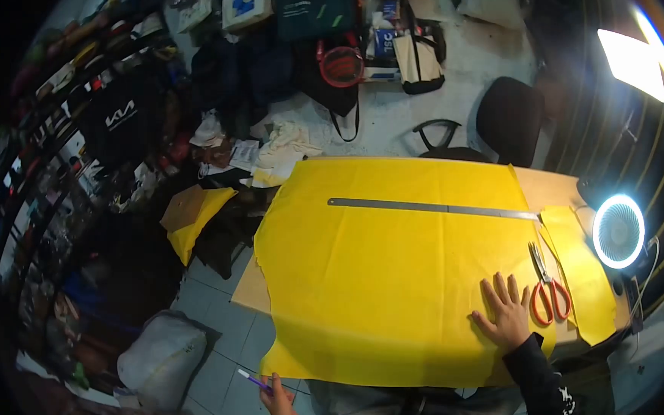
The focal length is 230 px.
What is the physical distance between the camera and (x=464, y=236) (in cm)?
48.0

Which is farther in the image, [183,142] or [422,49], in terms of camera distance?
[183,142]

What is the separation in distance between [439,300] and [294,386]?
95.4cm

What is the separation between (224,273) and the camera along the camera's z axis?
6.924 ft

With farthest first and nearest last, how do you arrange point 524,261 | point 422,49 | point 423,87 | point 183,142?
point 183,142, point 423,87, point 422,49, point 524,261

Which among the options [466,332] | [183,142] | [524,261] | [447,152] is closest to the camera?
[466,332]

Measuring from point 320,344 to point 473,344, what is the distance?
29.8 centimetres

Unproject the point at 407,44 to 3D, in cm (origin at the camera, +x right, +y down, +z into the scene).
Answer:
(32.9, -75.0, 83.4)

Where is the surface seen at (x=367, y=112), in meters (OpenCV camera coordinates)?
(0.210, -0.583, 1.324)

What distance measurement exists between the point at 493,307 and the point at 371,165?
1.853ft

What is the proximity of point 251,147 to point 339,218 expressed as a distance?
122.6 cm

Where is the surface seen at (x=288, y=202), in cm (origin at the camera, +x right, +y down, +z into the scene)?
(-13.2, -1.5, 70.6)

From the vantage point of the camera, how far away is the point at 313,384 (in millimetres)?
484

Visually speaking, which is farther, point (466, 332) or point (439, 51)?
point (439, 51)

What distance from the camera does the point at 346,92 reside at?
1139 millimetres

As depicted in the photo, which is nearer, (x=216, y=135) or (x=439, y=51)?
(x=439, y=51)

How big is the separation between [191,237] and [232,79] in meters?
1.018

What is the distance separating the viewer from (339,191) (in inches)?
27.21

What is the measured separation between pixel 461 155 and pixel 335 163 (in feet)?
3.014

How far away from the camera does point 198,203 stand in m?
1.290

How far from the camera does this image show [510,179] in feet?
1.807

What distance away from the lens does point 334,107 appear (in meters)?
1.289

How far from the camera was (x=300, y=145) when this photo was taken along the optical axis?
154.9 cm
